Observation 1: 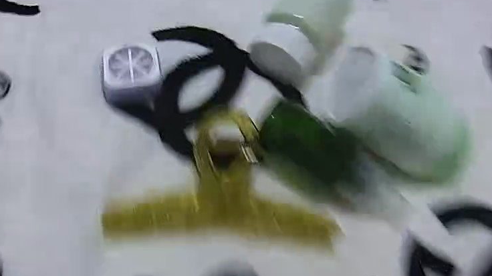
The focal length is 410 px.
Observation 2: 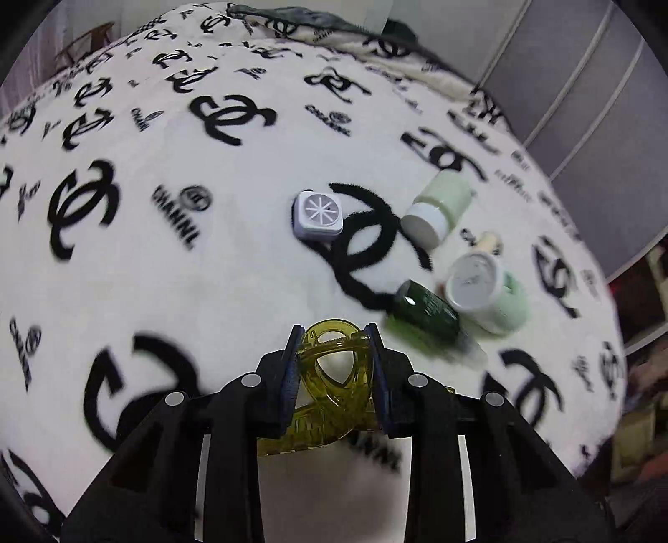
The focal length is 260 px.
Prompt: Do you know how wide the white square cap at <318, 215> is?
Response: 34 millimetres.

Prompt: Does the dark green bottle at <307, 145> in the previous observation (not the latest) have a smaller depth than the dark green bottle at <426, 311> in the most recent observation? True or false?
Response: False.

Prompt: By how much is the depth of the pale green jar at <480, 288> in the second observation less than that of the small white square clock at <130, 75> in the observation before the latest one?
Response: 61 millimetres.

